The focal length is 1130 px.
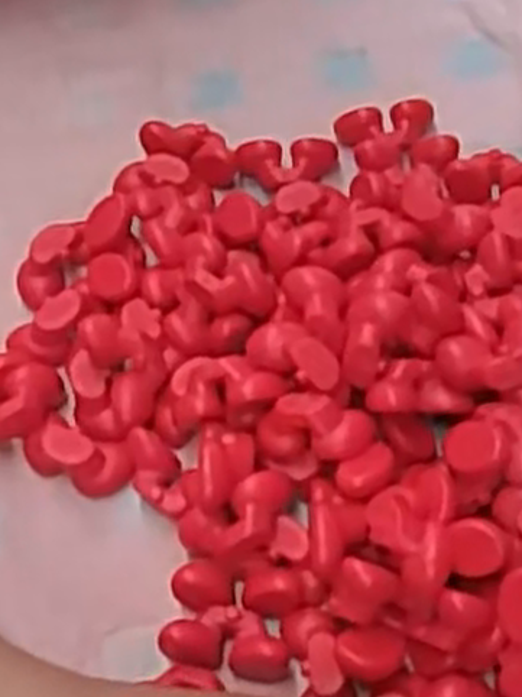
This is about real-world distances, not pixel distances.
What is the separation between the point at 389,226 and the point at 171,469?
0.293 feet

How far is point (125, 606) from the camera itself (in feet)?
0.978

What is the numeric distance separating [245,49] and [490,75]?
8.3 centimetres

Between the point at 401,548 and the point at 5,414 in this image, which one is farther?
the point at 5,414

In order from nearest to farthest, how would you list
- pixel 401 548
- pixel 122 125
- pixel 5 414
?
pixel 401 548 → pixel 5 414 → pixel 122 125

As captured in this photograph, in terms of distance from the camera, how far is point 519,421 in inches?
10.95

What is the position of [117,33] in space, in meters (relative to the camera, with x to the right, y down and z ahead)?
(-0.048, -0.105, 0.377)

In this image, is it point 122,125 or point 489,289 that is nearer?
point 489,289

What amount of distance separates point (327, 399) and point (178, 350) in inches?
1.97

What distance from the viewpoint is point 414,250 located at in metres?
0.316

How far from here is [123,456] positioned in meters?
0.312

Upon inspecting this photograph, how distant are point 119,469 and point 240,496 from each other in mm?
41

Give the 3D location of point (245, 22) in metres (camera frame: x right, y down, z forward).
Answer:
(-0.005, -0.112, 0.383)

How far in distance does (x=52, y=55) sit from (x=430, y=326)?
16.6cm

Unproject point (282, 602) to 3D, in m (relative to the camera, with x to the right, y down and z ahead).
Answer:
(0.006, 0.064, 0.291)

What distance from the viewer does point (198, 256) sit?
31.0cm

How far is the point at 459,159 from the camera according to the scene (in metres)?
0.338

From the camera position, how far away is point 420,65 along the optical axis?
366 millimetres

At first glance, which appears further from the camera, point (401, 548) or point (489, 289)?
point (489, 289)

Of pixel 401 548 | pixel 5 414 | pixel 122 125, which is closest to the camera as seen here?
pixel 401 548

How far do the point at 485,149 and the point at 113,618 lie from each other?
6.89 inches

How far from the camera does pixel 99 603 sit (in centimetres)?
29.9

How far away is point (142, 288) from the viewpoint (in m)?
0.323
